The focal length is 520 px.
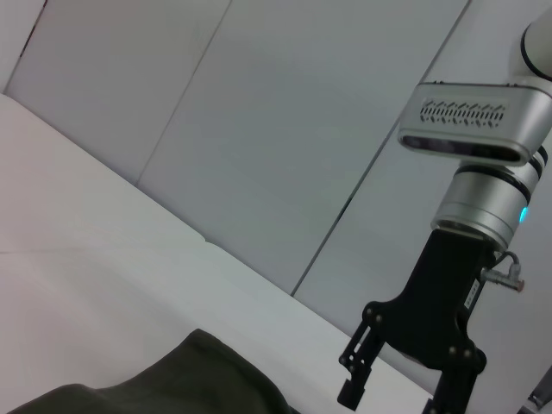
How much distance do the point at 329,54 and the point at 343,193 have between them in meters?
0.232

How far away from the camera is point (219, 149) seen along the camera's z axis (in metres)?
0.944

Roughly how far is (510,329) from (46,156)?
78.3cm

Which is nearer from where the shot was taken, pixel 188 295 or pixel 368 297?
pixel 188 295

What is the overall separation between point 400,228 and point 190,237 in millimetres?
351

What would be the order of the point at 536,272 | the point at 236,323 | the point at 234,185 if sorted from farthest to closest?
the point at 234,185
the point at 536,272
the point at 236,323

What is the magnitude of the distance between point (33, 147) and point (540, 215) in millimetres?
812

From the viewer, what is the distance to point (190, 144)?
0.964m

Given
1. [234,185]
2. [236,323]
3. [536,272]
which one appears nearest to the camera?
[236,323]

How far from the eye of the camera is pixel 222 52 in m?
0.942

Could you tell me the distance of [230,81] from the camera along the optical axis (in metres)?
0.937

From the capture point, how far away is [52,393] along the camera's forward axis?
0.992 ft

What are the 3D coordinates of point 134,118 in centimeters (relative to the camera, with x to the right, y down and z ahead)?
(-25.8, -17.5, 100.2)

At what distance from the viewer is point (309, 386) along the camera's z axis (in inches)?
24.23

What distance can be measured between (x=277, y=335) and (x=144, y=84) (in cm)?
55.7

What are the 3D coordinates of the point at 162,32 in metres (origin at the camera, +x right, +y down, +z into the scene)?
(-0.199, -0.331, 0.981)

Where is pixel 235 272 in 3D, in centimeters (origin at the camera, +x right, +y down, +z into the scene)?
(-5.5, 10.2, 85.5)

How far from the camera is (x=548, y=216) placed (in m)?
0.772

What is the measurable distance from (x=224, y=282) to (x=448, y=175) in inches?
14.98

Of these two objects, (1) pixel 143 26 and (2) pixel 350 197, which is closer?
(2) pixel 350 197

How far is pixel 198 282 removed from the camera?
0.732 metres

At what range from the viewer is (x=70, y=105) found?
105.1 centimetres

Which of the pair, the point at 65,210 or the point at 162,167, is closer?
the point at 65,210
